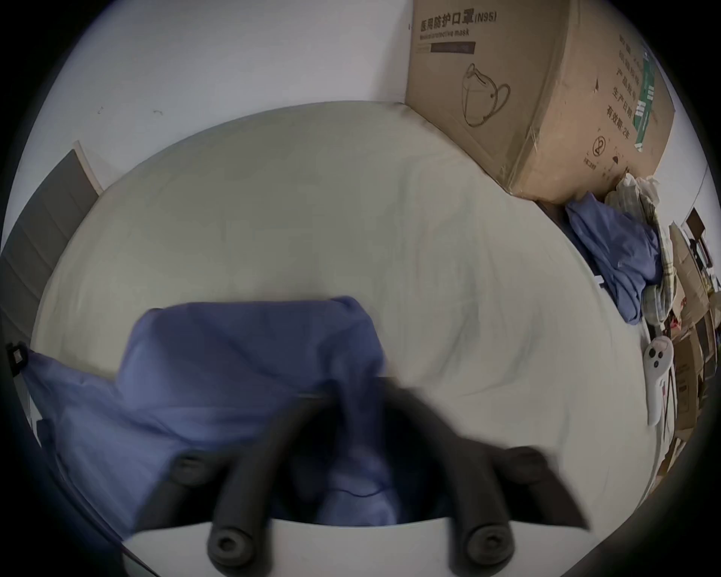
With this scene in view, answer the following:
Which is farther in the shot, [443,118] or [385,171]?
[443,118]

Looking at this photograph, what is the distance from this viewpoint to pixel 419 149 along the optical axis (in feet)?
0.925

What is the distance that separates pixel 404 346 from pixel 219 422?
4.82 inches

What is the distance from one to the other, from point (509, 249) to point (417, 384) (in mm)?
157

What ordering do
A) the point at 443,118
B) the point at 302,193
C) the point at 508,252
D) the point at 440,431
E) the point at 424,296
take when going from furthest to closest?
1. the point at 443,118
2. the point at 302,193
3. the point at 508,252
4. the point at 424,296
5. the point at 440,431

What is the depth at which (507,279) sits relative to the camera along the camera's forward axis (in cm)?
15.4

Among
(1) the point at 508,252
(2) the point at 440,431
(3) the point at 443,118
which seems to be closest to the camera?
(2) the point at 440,431

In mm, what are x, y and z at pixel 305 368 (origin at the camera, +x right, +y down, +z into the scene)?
(-31, 44, 111)

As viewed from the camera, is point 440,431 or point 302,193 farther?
point 302,193

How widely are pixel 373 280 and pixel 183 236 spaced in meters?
0.209

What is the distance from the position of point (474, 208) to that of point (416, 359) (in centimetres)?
18.2

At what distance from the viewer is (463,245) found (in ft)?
0.563

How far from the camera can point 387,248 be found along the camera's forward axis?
16.6 centimetres

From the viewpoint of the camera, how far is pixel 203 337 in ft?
0.364

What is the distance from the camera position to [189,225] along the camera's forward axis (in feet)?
0.603

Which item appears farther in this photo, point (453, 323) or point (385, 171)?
point (385, 171)

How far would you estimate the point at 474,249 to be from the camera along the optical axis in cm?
17.0

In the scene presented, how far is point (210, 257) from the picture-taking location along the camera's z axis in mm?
159

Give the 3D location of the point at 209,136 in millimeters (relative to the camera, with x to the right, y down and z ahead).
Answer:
(-420, -423, 392)

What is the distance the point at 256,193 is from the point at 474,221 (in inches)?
9.38

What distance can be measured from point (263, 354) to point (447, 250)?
15.7 centimetres

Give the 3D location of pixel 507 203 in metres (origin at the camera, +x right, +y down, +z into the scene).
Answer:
(0.192, -0.113, 0.221)

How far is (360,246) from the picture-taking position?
166 mm
